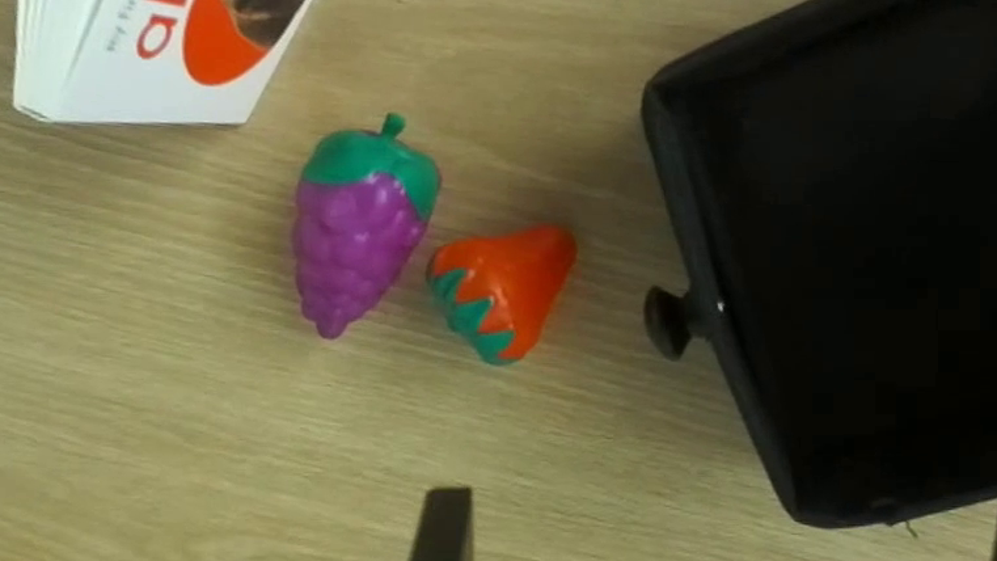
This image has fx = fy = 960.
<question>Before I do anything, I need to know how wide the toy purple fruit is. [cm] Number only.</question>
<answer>4.1</answer>
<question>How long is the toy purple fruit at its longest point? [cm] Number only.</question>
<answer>6.5</answer>
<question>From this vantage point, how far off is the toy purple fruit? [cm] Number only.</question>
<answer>30.3</answer>
